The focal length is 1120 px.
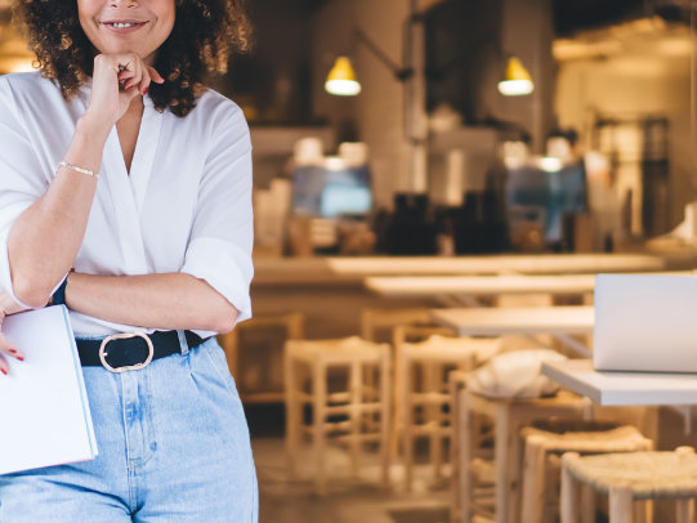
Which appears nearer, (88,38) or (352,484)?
(88,38)

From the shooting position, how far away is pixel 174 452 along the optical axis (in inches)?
58.4

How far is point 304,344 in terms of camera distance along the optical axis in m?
5.42

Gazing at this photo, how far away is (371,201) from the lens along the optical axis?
8490mm

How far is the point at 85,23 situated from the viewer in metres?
1.52

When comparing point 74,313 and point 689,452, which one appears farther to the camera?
point 689,452

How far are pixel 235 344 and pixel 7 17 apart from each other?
4.37 meters

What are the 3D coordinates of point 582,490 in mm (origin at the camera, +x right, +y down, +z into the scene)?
(796, 781, 3897)

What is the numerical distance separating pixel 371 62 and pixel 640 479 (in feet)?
20.7

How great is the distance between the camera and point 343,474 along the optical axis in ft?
18.4

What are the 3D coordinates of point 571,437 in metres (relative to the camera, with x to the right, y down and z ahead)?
(0.68, 0.54, 3.52)

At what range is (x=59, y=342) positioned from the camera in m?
1.47

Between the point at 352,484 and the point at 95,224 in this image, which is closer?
the point at 95,224

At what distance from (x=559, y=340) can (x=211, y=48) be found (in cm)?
375

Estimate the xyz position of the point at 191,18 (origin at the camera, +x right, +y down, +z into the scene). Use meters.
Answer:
(-0.23, -0.36, 1.62)

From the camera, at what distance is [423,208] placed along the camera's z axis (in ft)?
27.1

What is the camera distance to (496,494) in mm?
3826

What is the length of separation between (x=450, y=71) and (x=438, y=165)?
675 millimetres

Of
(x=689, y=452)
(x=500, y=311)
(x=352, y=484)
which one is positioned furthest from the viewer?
(x=352, y=484)

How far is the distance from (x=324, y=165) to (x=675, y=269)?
4.05 m

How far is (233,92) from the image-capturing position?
29.9ft

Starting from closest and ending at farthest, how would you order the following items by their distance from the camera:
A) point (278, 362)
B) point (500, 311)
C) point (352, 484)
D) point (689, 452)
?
point (689, 452), point (500, 311), point (352, 484), point (278, 362)

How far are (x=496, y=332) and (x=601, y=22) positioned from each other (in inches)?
104
